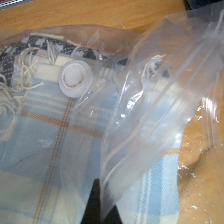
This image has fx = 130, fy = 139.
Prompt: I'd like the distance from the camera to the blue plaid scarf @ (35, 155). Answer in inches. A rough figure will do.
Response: 6

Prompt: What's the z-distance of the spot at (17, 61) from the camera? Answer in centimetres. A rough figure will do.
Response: 20

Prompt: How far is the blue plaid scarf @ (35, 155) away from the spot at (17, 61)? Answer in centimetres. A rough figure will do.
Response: 15

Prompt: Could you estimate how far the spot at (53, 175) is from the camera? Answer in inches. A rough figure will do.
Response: 6

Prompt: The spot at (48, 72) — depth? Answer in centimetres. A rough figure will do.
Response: 19

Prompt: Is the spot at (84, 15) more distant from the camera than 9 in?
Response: Yes.

